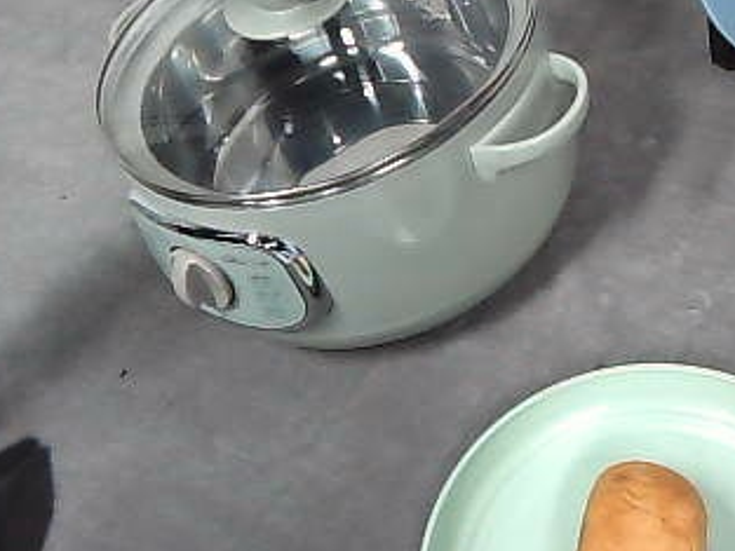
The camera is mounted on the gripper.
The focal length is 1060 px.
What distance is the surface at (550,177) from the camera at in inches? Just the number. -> 21.1
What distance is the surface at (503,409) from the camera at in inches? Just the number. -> 21.3
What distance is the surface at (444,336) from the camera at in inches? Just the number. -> 22.8
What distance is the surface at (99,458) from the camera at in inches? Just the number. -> 23.6
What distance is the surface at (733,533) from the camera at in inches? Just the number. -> 18.1
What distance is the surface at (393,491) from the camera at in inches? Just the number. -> 20.9
